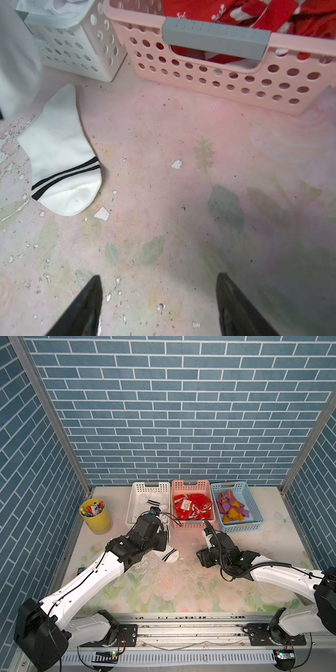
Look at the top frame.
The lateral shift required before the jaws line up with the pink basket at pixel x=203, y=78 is 5 cm right.
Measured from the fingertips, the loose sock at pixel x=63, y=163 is 18 cm away.
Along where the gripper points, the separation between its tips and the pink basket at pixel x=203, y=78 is 17 cm.
